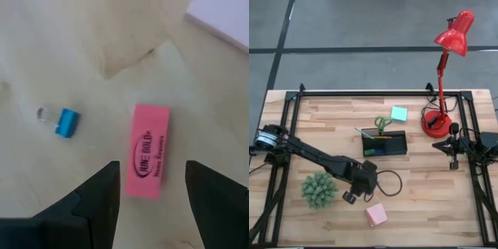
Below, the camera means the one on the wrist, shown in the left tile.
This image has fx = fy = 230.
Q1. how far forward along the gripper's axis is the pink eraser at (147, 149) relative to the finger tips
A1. 2.5 cm

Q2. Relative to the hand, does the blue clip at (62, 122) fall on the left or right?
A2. Left

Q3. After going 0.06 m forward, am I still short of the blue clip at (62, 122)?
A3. No

